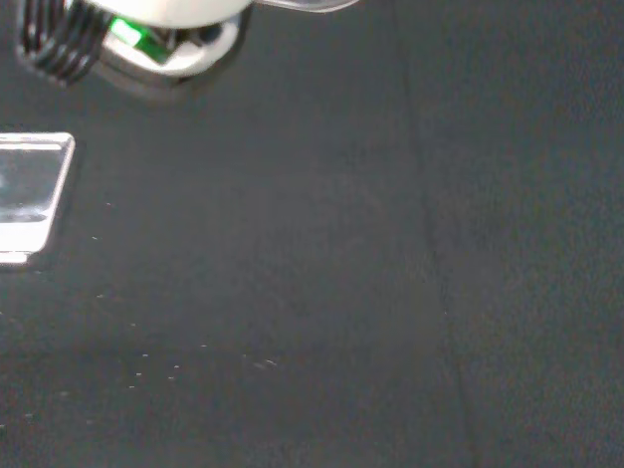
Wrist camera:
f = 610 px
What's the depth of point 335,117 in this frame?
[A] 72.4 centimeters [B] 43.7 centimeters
[B] 43.7 centimeters
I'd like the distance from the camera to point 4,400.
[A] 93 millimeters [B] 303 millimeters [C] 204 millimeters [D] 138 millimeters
[B] 303 millimeters
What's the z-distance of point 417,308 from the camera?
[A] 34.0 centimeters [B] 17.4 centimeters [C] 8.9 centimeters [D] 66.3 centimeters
[A] 34.0 centimeters
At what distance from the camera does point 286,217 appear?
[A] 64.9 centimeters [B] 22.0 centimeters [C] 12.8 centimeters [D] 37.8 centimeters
[D] 37.8 centimeters
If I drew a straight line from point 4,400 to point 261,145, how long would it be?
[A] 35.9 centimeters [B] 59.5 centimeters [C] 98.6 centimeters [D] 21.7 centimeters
[D] 21.7 centimeters
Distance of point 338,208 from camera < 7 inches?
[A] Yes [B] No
[B] No
